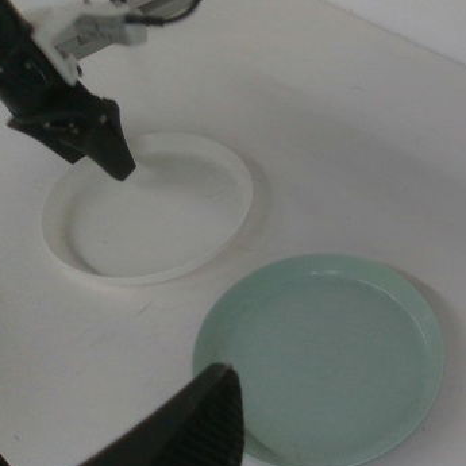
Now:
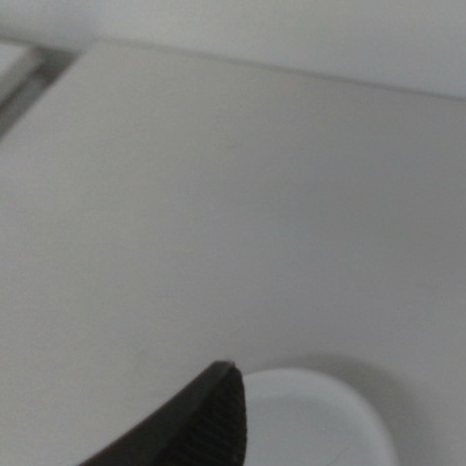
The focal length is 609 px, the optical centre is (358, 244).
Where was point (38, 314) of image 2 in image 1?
[166, 146]
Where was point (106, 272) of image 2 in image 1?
[233, 135]
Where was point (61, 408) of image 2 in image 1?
[164, 221]
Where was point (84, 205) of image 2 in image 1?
[229, 81]
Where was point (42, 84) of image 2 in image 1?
out of view
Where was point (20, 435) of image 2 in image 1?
[123, 229]
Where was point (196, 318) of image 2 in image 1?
[300, 193]
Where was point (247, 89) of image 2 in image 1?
[398, 39]
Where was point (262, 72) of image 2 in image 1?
[415, 29]
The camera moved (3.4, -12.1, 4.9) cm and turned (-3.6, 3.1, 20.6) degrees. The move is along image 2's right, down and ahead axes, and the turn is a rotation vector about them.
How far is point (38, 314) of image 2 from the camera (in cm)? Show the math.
In image 1: (166, 146)
Lens distortion: small
Without the rotation = (166, 146) rotated by (3.6, -3.1, -20.6) degrees = (98, 187)
Parallax in y = 187 − 314 = -127 px
Pixels from centre = 187 − 244 = -57 px
Depth = (focal length × move down − pixels from centre × move ahead) ÷ parallax = (609 × (-12.1) − (-57) × 4.9) ÷ (-127) = (-7368.9 − (-279.3)) ÷ (-127) = -7089.6 ÷ (-127) = 55.8 cm
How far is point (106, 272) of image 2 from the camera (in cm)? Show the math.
In image 1: (233, 135)
Lens distortion: small
Without the rotation = (233, 135) rotated by (3.6, -3.1, -20.6) degrees = (159, 153)
Parallax in y = 153 − 272 = -119 px
Pixels from centre = 153 − 244 = -91 px
Depth = (focal length × move down − pixels from centre × move ahead) ÷ parallax = (609 × (-12.1) − (-91) × 4.9) ÷ (-119) = (-7368.9 − (-445.9)) ÷ (-119) = -6923 ÷ (-119) = 58.2 cm
